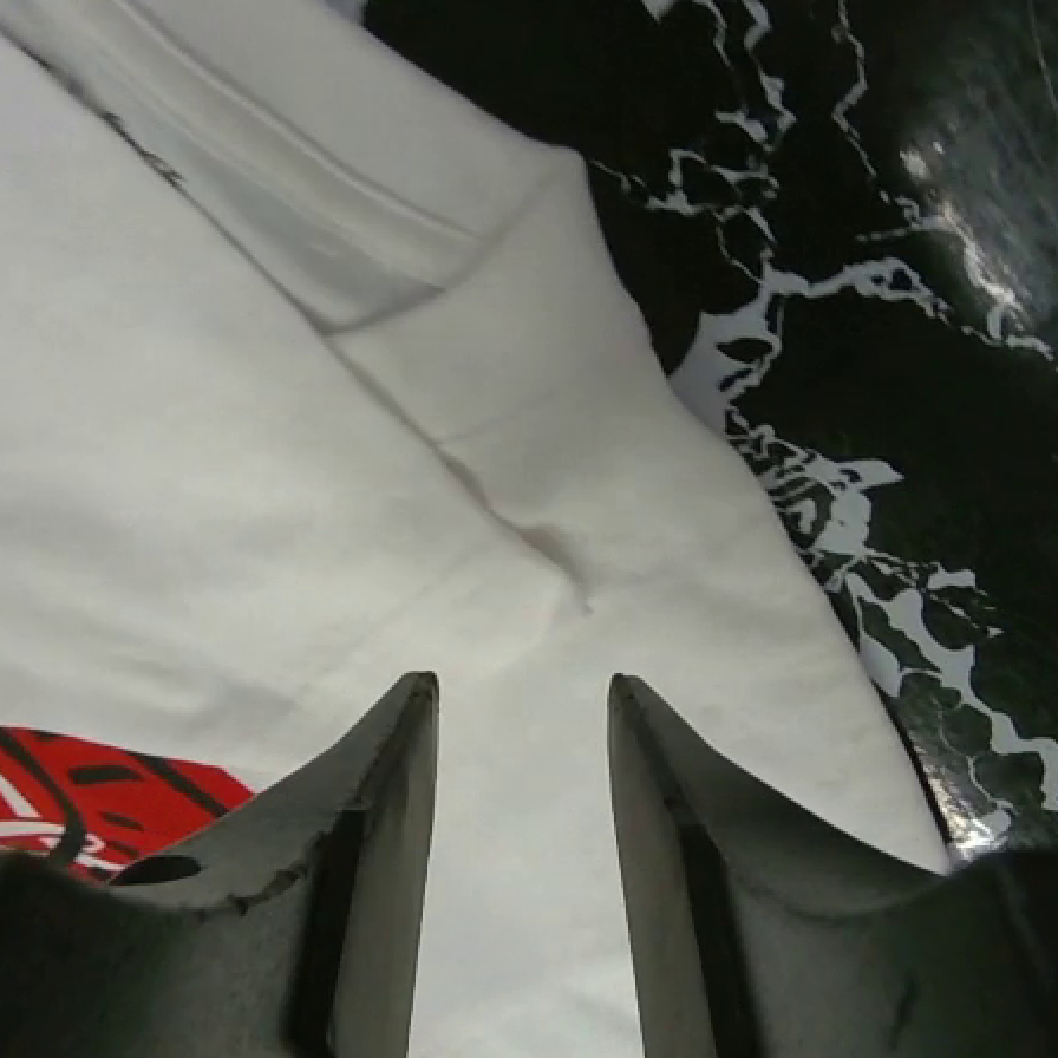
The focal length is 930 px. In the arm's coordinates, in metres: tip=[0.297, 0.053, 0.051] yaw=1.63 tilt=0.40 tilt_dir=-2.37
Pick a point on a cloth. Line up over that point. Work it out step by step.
Cloth: pixel (121, 426)
Spot straight below the gripper: (573, 575)
Error right in the image ≈ -0.091 m
Error up in the image ≈ 0.023 m
Image right, in the arm's axes = (cos(yaw), sin(yaw)) = (cos(1.63), sin(1.63)) = (-0.059, 0.998)
Image up, in the arm's axes = (-sin(yaw), cos(yaw)) = (-0.998, -0.059)
Move = error right * image right + error up * image up = -0.091 * (-0.059, 0.998) + 0.023 * (-0.998, -0.059) = (-0.018, -0.092) m
Goal = tip + move = (0.297, 0.053) + (-0.018, -0.092) = (0.279, -0.039) m
Length of the move = sqrt((-0.018)^2 + (-0.092)^2) = 0.094 m
Lined up already (within 0.02 m)? 0.094 >= 0.02, so no
